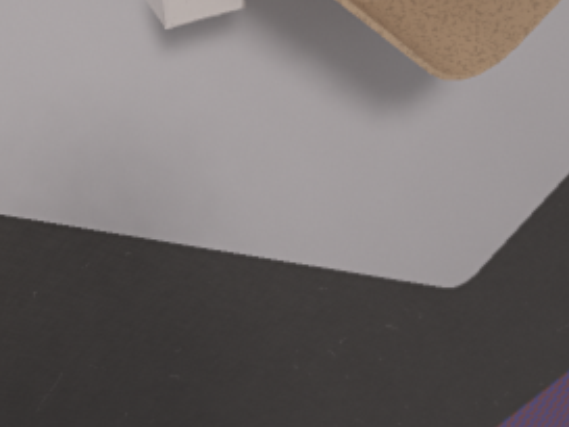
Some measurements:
Determine the distance from the point at column 303, row 144 to the point at column 69, row 201. In centimeters, please. Number only. Answer: 11.2
Determine the distance from the point at column 505, row 365 to the point at column 80, row 69. In centimeters, please. Number only. Answer: 48.4
Determine the distance from the point at column 536, row 90 to the point at column 126, row 375. In centimeters, please. Number only. Answer: 27.1
please estimate depth for the point at column 505, row 365
In centimeters, please. Number only. Answer: 62.4
Report the depth value at the point at column 69, row 201. In centimeters, please. Number only. Answer: 29.7
Is the point at column 536, row 90 in excess of 50 cm from the lens? Answer: nope
Which is the far one, the point at column 80, row 69 or the point at column 126, row 375? Answer: point at column 126, row 375
Checking: how far is the point at column 303, row 144 from my camera right now (centimeters)? Number only. Answer: 33.8
